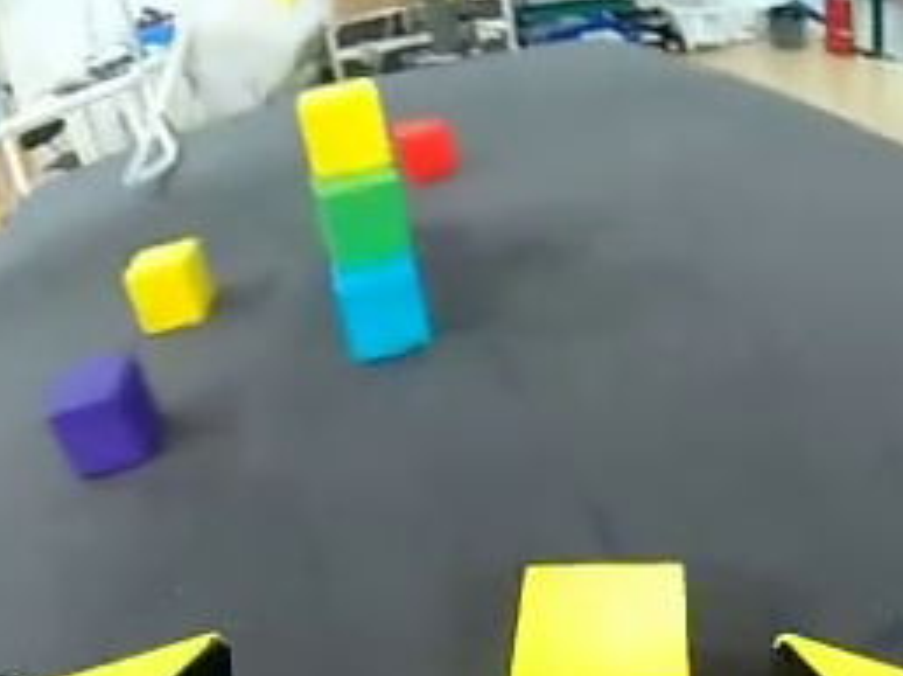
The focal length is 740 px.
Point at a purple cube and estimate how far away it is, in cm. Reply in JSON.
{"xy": [103, 404], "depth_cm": 21.5}
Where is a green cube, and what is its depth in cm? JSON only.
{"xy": [358, 211], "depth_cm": 25.4}
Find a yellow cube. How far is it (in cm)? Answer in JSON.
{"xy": [600, 642], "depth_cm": 12.0}
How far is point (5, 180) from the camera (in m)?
3.430
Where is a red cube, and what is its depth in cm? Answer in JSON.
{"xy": [421, 141], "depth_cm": 41.7}
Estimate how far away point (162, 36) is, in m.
2.809
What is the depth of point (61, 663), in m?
0.160
